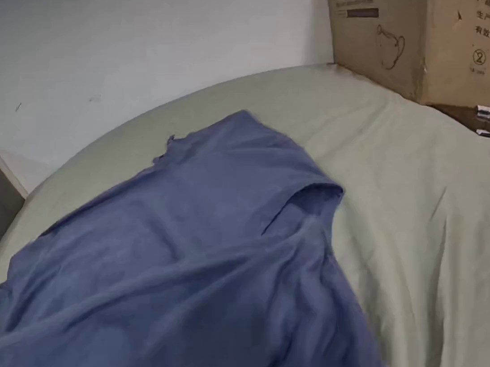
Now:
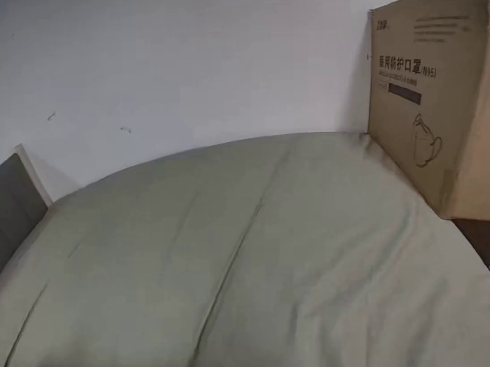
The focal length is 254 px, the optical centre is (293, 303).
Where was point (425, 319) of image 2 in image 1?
[426, 156]
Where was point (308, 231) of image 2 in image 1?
[290, 117]
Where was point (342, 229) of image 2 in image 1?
[324, 112]
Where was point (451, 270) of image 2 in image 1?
[439, 130]
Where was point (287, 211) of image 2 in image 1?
[266, 110]
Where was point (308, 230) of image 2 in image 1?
[290, 116]
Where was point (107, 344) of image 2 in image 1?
[89, 249]
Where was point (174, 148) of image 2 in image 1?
[144, 108]
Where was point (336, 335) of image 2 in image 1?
[338, 170]
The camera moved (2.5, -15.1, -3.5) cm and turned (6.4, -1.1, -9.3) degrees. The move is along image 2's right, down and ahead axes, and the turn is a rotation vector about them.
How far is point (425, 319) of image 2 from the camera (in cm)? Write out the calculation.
In image 1: (426, 156)
Lens distortion: too large to triangulate
Estimated depth ≈ 31.4 cm
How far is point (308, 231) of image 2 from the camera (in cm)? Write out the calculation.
In image 1: (290, 117)
Lens distortion: too large to triangulate
Estimated depth ≈ 43.4 cm
